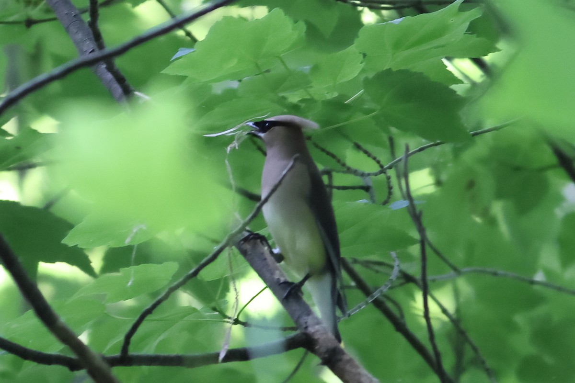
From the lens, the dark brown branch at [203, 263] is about 58.1 cm away.
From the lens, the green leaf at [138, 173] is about 41.9 cm away.
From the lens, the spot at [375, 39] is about 65.7 cm away.
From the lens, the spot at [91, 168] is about 42.4 cm away.
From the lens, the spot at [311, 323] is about 69.3 cm away.
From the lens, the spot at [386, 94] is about 66.3 cm away.
